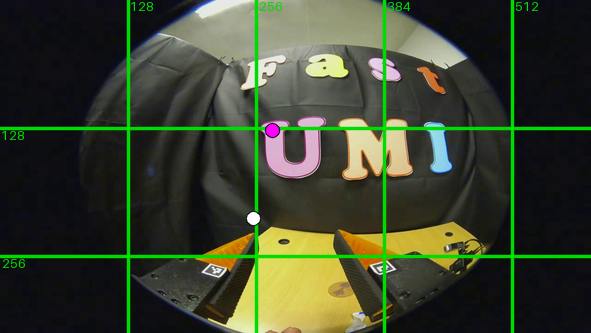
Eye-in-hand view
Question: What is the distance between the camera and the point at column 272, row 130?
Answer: Along the camera's viewing axis, the point at column 272, row 130 is 64.8 centimetres out.

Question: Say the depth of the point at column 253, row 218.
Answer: The scene depth at the point at column 253, row 218 is 72.2 centimetres.

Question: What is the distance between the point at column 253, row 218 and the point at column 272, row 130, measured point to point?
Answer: The estimated distance from the point at column 272, row 130 to the point at column 253, row 218 is 51.4 centimetres.

